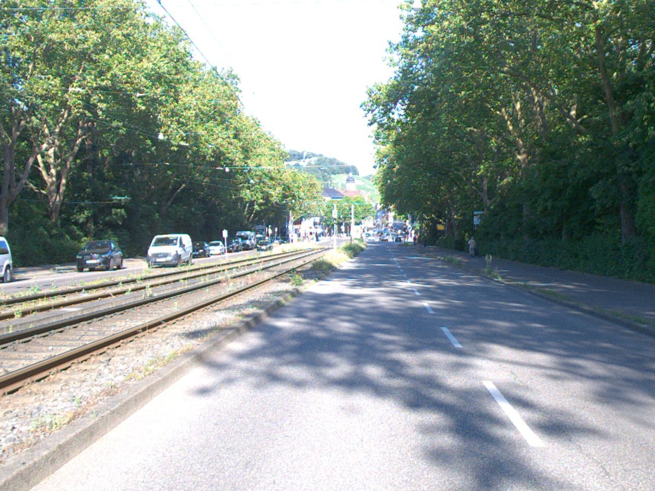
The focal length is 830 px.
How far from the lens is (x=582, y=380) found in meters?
9.39

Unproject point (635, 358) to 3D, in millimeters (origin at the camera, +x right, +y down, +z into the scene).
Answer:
(4326, 1514, 11366)

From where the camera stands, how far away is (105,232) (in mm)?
70671

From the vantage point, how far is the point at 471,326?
51.3 ft

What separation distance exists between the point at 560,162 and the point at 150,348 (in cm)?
2588

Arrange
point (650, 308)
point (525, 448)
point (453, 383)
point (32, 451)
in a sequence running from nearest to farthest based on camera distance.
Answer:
point (32, 451) < point (525, 448) < point (453, 383) < point (650, 308)

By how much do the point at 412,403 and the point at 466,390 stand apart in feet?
3.26

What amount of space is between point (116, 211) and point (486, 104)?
3054cm

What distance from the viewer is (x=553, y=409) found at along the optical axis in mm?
7612

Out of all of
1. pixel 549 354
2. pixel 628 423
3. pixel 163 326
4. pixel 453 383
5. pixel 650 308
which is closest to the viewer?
pixel 628 423

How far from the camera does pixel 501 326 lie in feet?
51.3

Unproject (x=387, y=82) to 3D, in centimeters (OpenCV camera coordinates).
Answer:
(411, -1064, 5645)

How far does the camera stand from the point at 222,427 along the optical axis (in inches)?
274

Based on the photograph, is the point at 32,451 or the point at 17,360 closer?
the point at 32,451

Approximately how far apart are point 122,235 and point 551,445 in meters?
66.5

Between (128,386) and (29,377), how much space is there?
1.15m

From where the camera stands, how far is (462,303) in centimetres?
2128

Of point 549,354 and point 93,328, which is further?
point 93,328

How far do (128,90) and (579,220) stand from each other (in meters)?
27.1

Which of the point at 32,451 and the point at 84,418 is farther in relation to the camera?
the point at 84,418

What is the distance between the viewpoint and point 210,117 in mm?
78659

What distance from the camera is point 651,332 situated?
46.1ft

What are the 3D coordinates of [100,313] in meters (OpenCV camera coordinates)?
(-4.70, 1.34, 17.53)
